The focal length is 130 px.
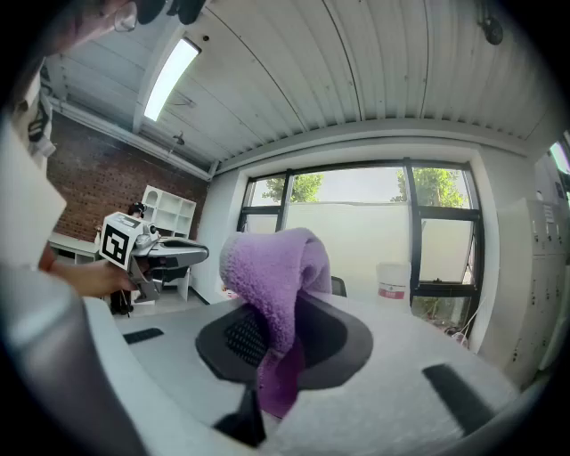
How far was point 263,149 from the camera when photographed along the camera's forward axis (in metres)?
2.03

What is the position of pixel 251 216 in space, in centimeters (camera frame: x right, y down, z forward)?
(-65.4, -15.7, 250.9)

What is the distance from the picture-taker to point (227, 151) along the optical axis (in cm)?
231.0

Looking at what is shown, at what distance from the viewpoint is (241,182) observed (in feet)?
8.22

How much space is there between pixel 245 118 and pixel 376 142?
5.594ft

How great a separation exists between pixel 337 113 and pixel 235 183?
2017 mm

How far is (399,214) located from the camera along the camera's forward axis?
1282mm

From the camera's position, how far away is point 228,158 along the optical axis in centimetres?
256.1

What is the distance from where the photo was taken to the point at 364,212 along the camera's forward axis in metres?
1.50

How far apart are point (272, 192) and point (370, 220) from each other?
166.1 cm

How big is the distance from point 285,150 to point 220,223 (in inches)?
67.44

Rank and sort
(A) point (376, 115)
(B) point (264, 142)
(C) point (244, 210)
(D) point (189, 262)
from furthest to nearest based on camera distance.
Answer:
(C) point (244, 210), (B) point (264, 142), (A) point (376, 115), (D) point (189, 262)

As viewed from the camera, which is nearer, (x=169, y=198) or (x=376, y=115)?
(x=376, y=115)

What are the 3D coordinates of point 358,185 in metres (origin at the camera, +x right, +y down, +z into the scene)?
(0.959, -0.522, 1.617)

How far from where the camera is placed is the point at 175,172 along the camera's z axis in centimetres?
228.6

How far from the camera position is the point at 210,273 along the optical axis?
2.23 m

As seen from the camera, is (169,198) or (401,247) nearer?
(401,247)
